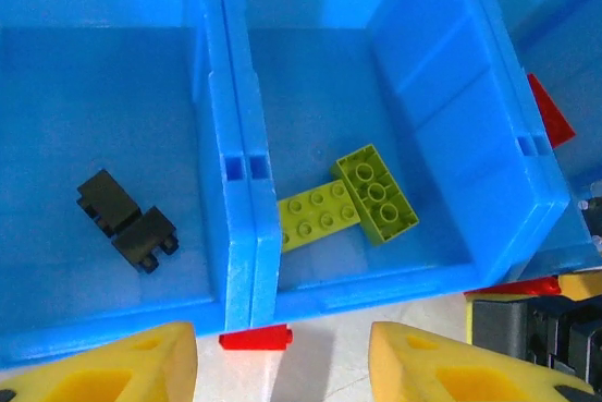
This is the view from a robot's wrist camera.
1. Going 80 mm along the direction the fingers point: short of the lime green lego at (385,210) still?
Yes.
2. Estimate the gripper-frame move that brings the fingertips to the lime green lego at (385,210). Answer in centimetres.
Right by 7.4 cm; down by 7.4 cm; forward by 19.1 cm.
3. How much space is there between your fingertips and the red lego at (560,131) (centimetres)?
33.2 cm.
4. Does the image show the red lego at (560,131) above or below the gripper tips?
Above.
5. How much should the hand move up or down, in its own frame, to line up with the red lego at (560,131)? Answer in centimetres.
Down by 3.5 cm.
